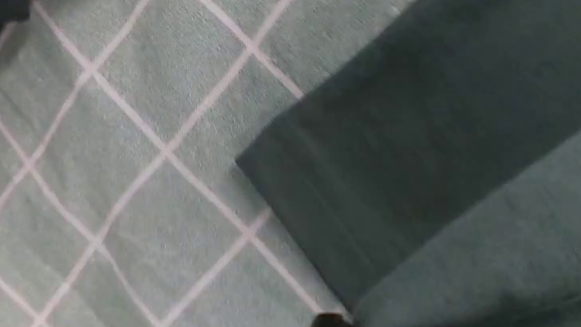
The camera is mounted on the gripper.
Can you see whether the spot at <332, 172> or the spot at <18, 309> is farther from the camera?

spot at <18, 309>

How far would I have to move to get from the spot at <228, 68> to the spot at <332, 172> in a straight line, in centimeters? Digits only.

4.9

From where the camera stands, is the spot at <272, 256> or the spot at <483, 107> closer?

spot at <483, 107>

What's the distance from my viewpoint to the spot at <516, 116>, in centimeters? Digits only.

19.5

